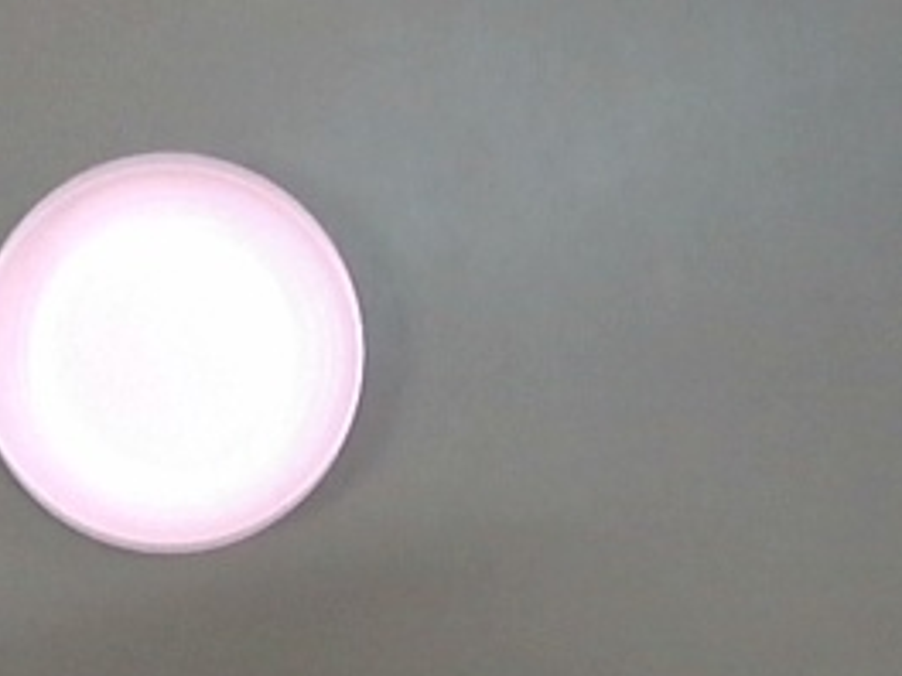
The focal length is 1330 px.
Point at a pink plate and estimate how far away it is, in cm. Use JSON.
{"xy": [169, 319], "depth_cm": 68.1}
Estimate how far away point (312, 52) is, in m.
0.690
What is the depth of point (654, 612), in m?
0.699
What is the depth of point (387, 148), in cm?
69.2
